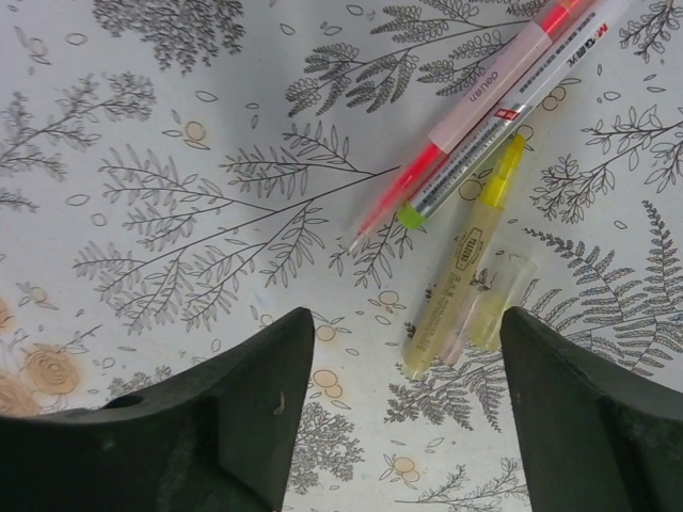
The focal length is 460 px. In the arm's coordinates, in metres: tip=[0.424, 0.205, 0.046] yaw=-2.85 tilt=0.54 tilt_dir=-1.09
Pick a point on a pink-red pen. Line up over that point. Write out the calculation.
Pink-red pen: at (550, 24)
Spot straight below the gripper: (419, 273)
Offset right in the picture ≈ 0.043 m
Offset up in the picture ≈ 0.089 m
Picture right, in the arm's axes = (cos(yaw), sin(yaw)) = (cos(-2.85), sin(-2.85)) = (-0.958, -0.287)
Picture up, in the arm's axes = (-sin(yaw), cos(yaw)) = (0.287, -0.958)
Move = offset right × picture right + offset up × picture up = 0.043 × (-0.958, -0.287) + 0.089 × (0.287, -0.958) = (-0.016, -0.098) m
Target = tip + move = (0.424, 0.205) + (-0.016, -0.098) = (0.408, 0.107) m
Distance to move = √((-0.016)² + (-0.098)²) = 0.099 m
Lined up before the move (within 0.02 m)? 0.099 ≥ 0.02, so no
